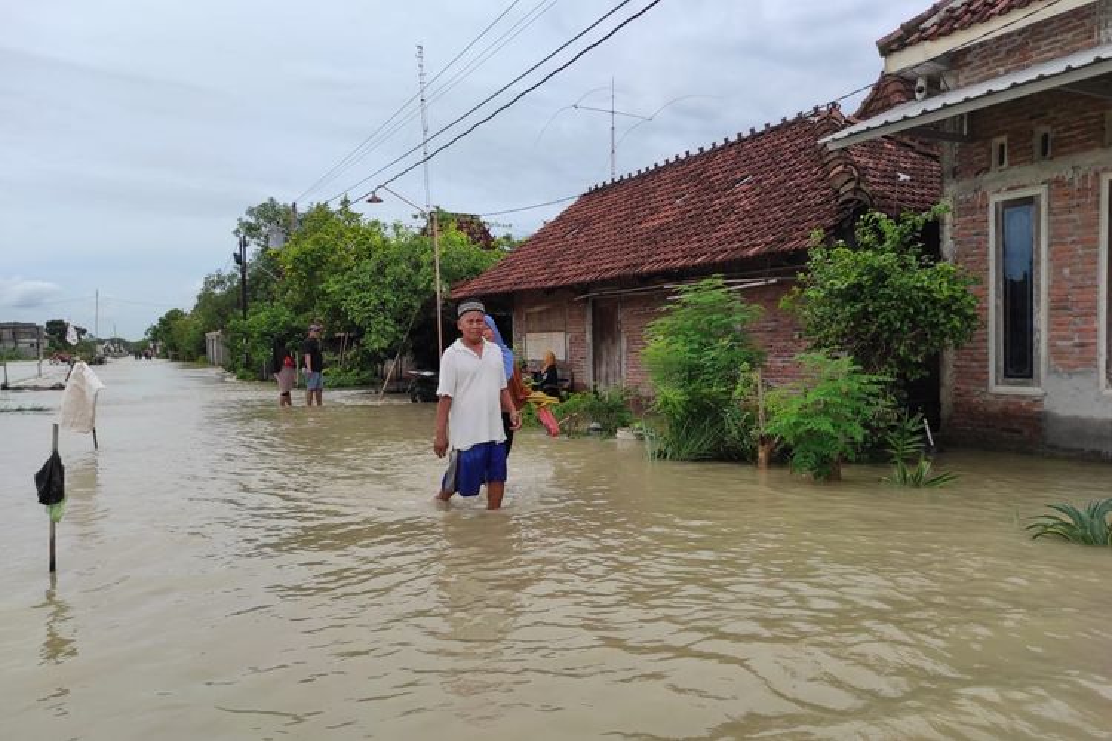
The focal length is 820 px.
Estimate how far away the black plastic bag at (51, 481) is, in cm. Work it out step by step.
Edges: (54, 449), (55, 506)
True size: about 34.4 cm
Size in pixels = sqrt((55 - 54)^2 + (506 - 449)^2) = 57 px
Depth = focal length * true size / size in pixels = 820 * 34.4 / 57 = 494.9 cm
